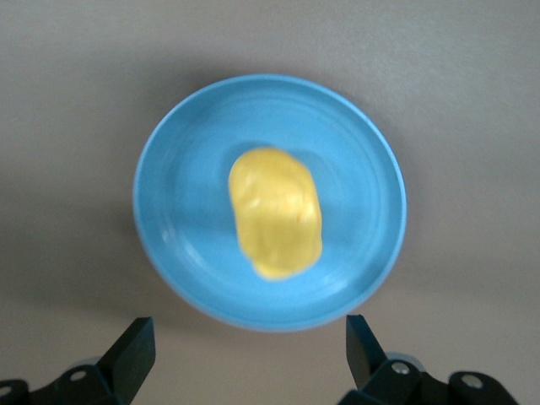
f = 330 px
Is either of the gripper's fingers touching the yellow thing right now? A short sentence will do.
No, neither finger is touching it.
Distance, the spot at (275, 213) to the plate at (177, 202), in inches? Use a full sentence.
The distance separating the spot at (275, 213) and the plate at (177, 202) is roughly 3.7 inches.
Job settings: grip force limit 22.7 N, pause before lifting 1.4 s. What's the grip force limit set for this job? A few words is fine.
22.7 N
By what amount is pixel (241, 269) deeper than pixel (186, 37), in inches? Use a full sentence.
Behind pixel (186, 37), at a greater camera distance, sits pixel (241, 269), by 1.9 inches.
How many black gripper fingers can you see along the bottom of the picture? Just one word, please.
Two
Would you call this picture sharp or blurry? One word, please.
Blurry
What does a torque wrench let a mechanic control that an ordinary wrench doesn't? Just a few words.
How tightly a bolt is turned
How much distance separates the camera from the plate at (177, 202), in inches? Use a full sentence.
The plate at (177, 202) sits 10.1 inches from the camera.
